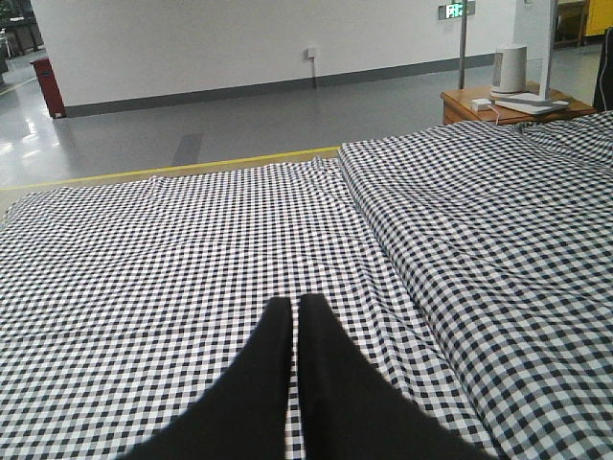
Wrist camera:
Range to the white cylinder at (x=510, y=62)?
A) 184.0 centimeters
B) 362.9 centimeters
A
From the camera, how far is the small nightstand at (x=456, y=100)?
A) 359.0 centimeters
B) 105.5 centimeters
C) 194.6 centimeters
C
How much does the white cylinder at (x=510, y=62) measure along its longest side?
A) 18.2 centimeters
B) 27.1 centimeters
A
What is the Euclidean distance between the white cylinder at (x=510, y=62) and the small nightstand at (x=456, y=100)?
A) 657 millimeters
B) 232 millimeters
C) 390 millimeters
B
